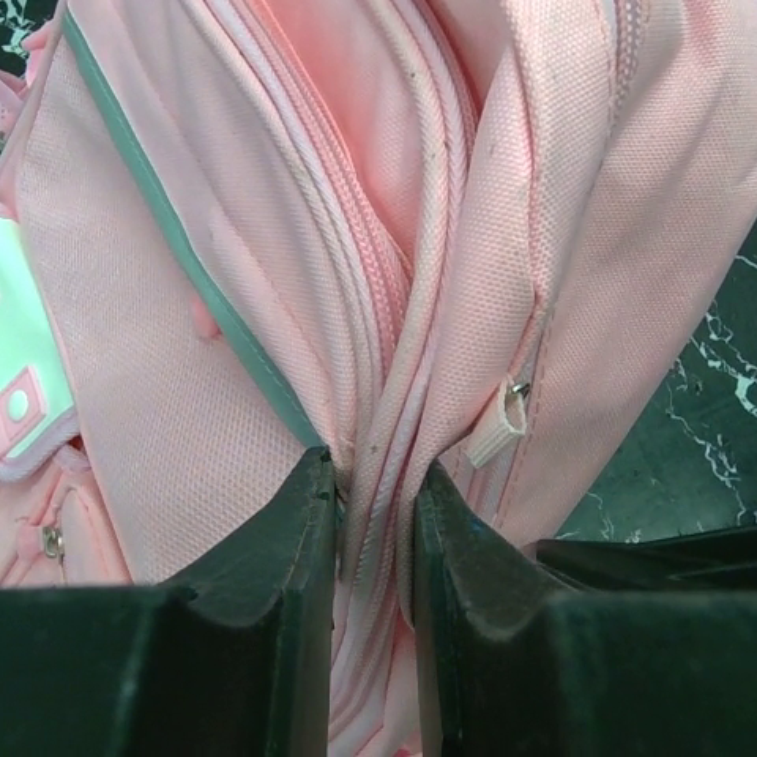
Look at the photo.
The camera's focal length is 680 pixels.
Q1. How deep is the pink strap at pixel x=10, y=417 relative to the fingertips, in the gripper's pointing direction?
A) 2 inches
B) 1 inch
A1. A

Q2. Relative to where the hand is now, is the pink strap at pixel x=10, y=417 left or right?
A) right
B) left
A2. B

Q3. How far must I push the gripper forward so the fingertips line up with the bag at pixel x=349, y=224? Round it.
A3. 1 inch

